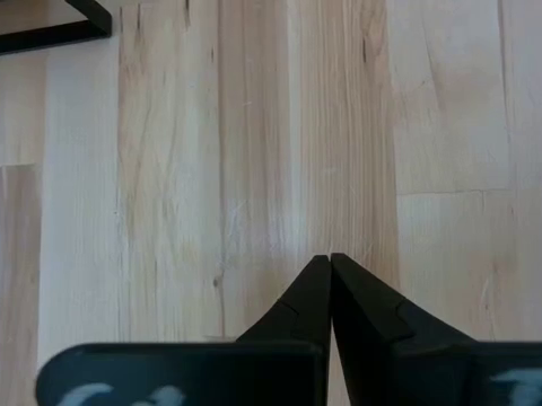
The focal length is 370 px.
the spot at pixel (200, 38) depth from viewpoint	18.1 centimeters
foreground pick, the spot at pixel (24, 218) vs the spot at pixel (174, 306)	the spot at pixel (174, 306)
closer to camera (the spot at pixel (525, 199) vs the spot at pixel (165, 153))	the spot at pixel (525, 199)
depth of the spot at pixel (58, 29)	20.0 centimeters
range to the spot at pixel (7, 388)	19.2 centimeters
